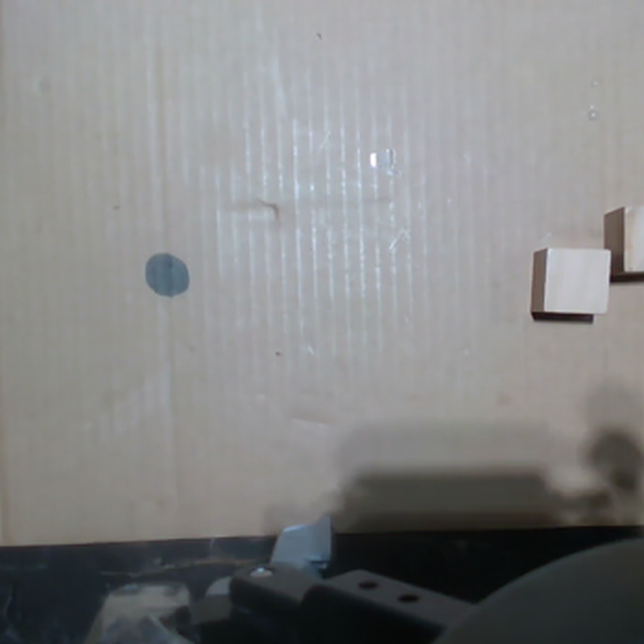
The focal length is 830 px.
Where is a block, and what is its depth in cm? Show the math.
Location: (571, 275)
Edge pixels: (534, 280), (608, 282)
Size in pixels = sqrt((608 - 534)^2 + (282 - 280)^2) = 74 px
True size: about 3.3 cm
Depth = focal length * true size / size in pixels = 830 * 3.3 / 74 = 37.0 cm
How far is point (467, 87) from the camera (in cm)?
41.5
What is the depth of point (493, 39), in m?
0.41
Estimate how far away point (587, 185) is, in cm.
41.7
